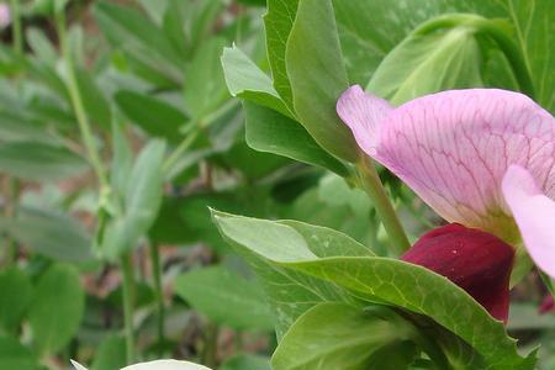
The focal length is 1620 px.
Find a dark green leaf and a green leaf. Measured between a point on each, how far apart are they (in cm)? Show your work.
Dark green leaf: pixel (285, 138), depth ≈ 20.7 cm
Green leaf: pixel (285, 276), depth ≈ 19.7 cm
Gap in the image plane ≈ 1.7 cm
Depth gap = 20.7 − 19.7 = 1.0 cm
Straight-line distance = √(gap in the image plane² + depth gap²) = √(1.7² + 1.0²) = 2.0 cm
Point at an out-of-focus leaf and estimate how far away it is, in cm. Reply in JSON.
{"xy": [429, 64], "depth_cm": 22.8}
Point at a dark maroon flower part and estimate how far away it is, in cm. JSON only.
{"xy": [469, 263], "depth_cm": 18.7}
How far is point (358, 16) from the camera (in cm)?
25.0
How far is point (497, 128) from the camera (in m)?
0.177
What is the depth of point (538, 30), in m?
0.238
